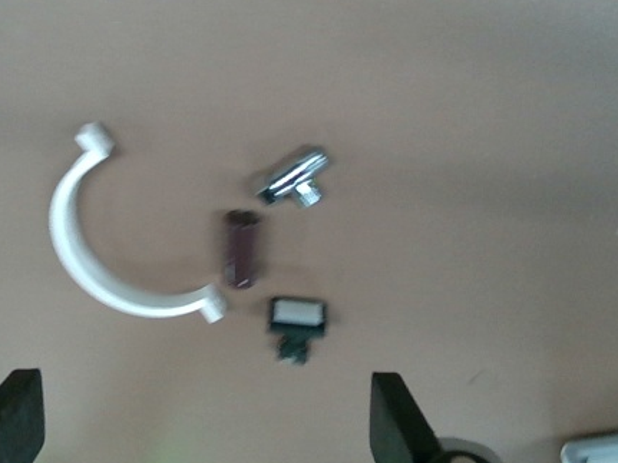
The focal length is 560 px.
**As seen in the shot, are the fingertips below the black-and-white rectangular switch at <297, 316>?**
Yes

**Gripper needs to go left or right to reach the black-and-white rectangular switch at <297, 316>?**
Right

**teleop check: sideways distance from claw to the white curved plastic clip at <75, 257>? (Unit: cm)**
Left: 13.4 centimetres

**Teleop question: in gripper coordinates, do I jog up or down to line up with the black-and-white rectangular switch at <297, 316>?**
Down

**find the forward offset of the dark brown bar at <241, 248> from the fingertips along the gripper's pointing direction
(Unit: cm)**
29.0 centimetres

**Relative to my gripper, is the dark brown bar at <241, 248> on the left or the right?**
Right

